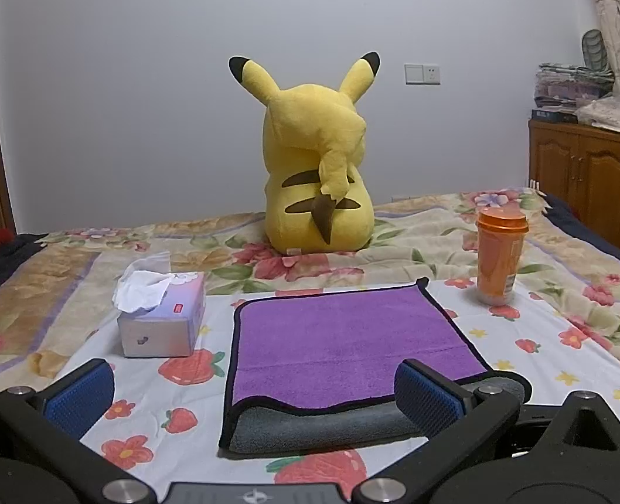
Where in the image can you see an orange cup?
(x=498, y=255)

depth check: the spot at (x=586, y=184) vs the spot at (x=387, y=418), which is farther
the spot at (x=586, y=184)

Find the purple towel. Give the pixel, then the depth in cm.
(x=341, y=334), 55.7 centimetres

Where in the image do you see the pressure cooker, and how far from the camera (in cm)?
not visible

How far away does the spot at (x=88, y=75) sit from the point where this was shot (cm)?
162.7 centimetres

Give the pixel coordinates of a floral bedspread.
(x=18, y=301)

